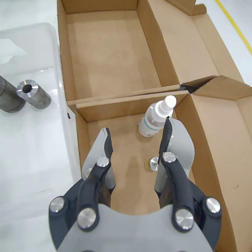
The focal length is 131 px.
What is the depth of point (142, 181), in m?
0.265
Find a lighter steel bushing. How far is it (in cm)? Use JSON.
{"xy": [32, 94], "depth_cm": 22.7}
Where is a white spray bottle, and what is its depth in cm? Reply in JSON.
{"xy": [155, 118], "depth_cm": 19.1}
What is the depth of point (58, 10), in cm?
27.2
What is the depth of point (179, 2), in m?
0.383
